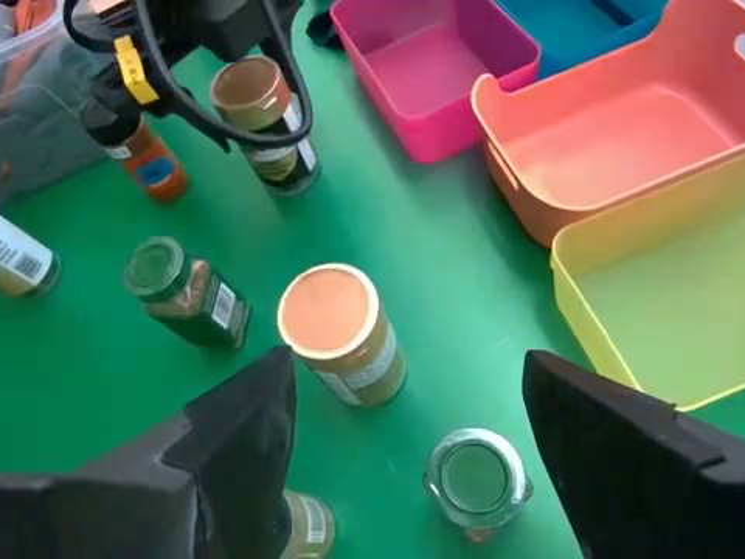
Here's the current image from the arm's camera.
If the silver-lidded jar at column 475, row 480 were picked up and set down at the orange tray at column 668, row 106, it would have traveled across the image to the right.
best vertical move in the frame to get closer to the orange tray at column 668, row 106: up
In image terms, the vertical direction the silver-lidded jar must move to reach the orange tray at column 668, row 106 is up.
